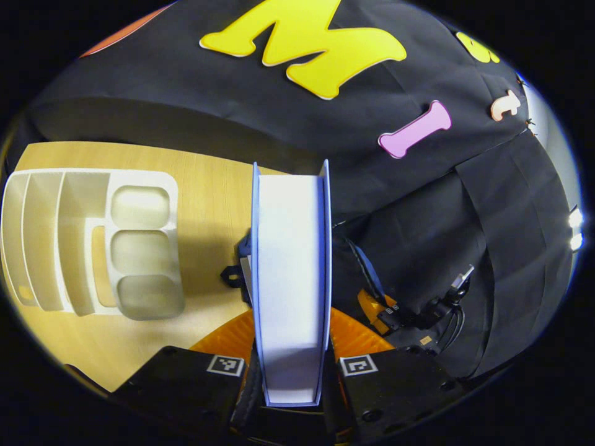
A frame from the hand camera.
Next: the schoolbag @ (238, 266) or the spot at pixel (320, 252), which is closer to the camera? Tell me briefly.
Should be the spot at pixel (320, 252).
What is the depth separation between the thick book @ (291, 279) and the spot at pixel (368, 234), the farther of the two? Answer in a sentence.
Depth difference is 30.7 inches.
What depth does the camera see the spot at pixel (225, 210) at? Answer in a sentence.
The camera is 19.5 inches from the spot at pixel (225, 210).
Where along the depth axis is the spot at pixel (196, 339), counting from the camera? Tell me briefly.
Approximately 12.0 inches.
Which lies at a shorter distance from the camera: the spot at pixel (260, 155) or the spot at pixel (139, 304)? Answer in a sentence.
The spot at pixel (139, 304) is the nearer one.
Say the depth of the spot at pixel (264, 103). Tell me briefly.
Somewhere near 14.3 inches.
